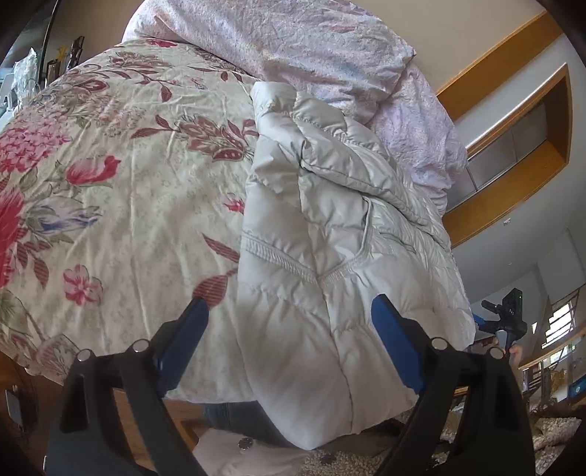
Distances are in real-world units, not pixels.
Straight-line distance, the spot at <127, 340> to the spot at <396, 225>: thirty-one centimetres.
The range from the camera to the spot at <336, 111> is thirty-three centimetres.
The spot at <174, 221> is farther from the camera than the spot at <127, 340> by six centimetres.
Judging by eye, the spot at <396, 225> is twenty-nine centimetres from the camera.
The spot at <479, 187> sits one hundred forty-one centimetres from the camera.
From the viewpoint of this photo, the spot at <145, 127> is sixteen centimetres away.
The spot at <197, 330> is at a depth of nine centimetres.
